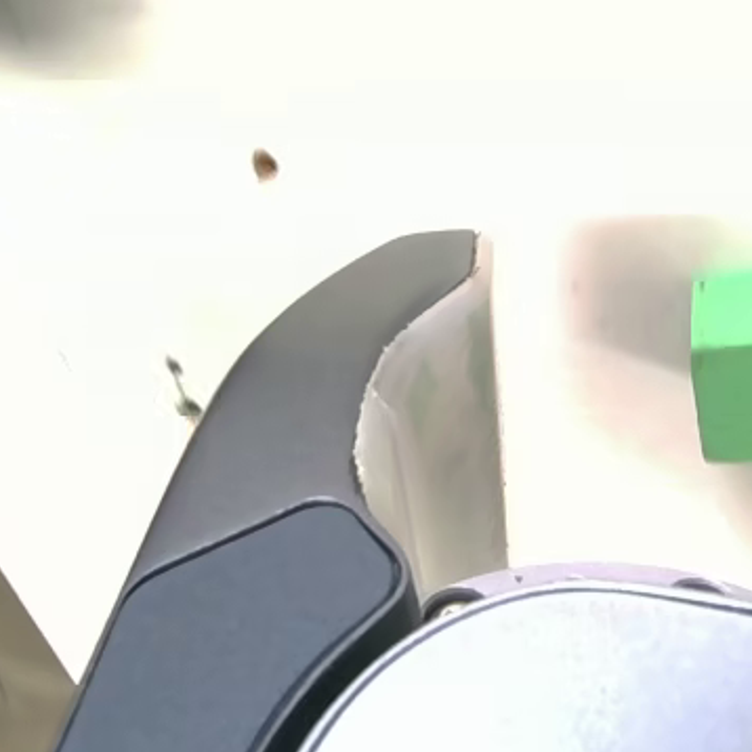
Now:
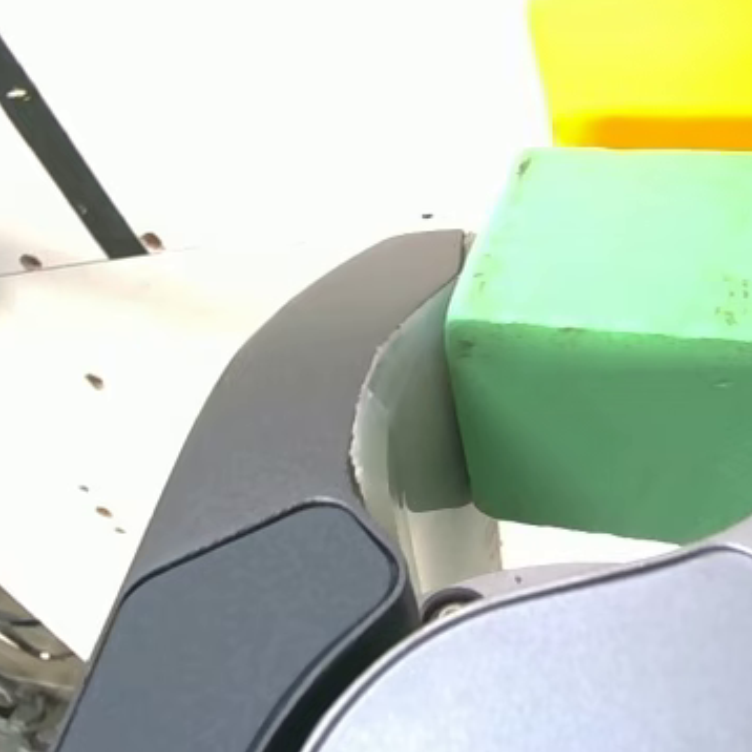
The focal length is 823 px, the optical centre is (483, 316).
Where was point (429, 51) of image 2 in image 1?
out of view
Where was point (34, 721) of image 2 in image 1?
out of view
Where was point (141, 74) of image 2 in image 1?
out of view
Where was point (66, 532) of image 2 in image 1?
[116, 447]
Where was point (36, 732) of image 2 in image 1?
out of view
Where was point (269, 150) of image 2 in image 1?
out of view
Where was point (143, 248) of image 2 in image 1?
out of view
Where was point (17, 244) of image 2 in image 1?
out of view
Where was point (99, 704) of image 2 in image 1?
on the gripper
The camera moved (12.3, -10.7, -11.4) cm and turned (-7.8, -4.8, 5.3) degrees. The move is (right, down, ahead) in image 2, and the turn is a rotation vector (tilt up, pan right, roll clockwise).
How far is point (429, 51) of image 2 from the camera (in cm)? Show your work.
Match in image 1: out of view, so can't triangulate
Estimated depth ~ 22.8 cm
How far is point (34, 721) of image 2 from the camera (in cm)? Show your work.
Match in image 1: out of view, so can't triangulate
Estimated depth ~ 300.9 cm
